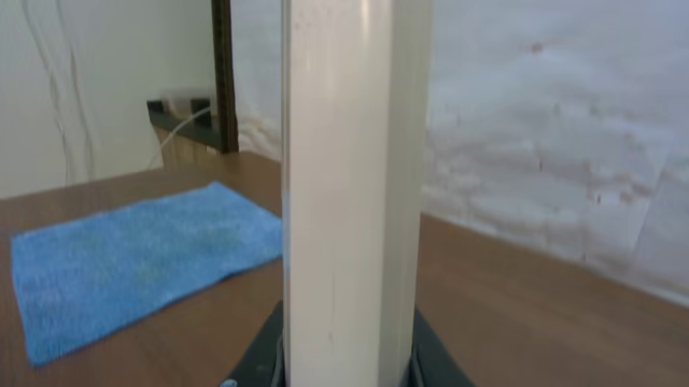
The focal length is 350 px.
- Locate the dark upright post and estimate the distance from the camera (inches).
- x=222, y=65, 36 inches
